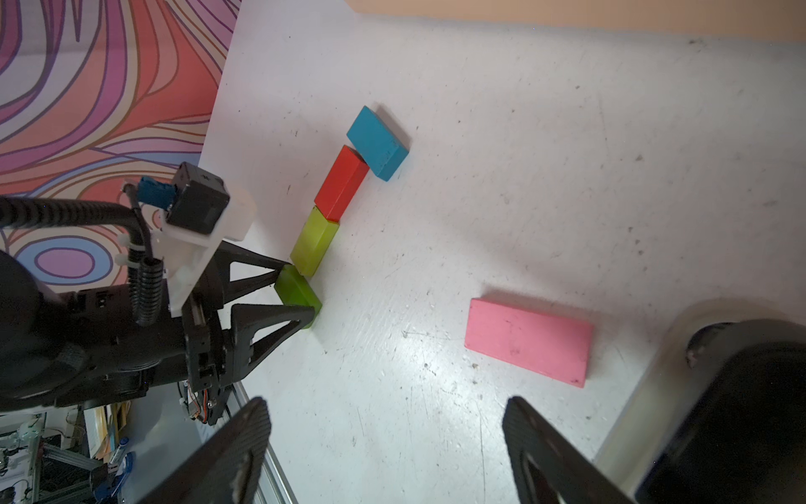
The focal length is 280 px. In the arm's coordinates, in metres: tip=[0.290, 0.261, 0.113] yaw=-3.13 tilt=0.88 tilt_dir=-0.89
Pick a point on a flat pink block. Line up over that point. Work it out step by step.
Flat pink block: pixel (528, 347)
Going straight down, the gripper lands at: (491, 365)
Error right in the image: about 0.025 m
Error up in the image: about 0.014 m
Image right, in the arm's axes = (cos(yaw), sin(yaw)) = (cos(-3.13), sin(-3.13)) = (-1.000, -0.012)
Image up, in the arm's axes = (-sin(yaw), cos(yaw)) = (0.012, -1.000)
Move = error right * image right + error up * image up = 0.025 * (-1.000, -0.012) + 0.014 * (0.012, -1.000) = (-0.025, -0.014) m
New position = tip + move = (0.290, 0.261) + (-0.025, -0.014) = (0.265, 0.247) m
Distance to move = sqrt((-0.025)^2 + (-0.014)^2) = 0.029 m
Lined up to begin with (within 0.02 m)? 0.029 >= 0.02, so no
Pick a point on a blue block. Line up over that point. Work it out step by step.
Blue block: pixel (377, 144)
Going straight down, the gripper lands at: (491, 365)
Error right in the image: about -0.079 m
Error up in the image: about 0.158 m
Image right, in the arm's axes = (cos(yaw), sin(yaw)) = (cos(-3.13), sin(-3.13)) = (-1.000, -0.012)
Image up, in the arm's axes = (-sin(yaw), cos(yaw)) = (0.012, -1.000)
Move = error right * image right + error up * image up = -0.079 * (-1.000, -0.012) + 0.158 * (0.012, -1.000) = (0.081, -0.157) m
New position = tip + move = (0.290, 0.261) + (0.081, -0.157) = (0.371, 0.104) m
Distance to move = sqrt(0.081^2 + (-0.157)^2) = 0.177 m
Lined up to begin with (within 0.02 m)? 0.177 >= 0.02, so no
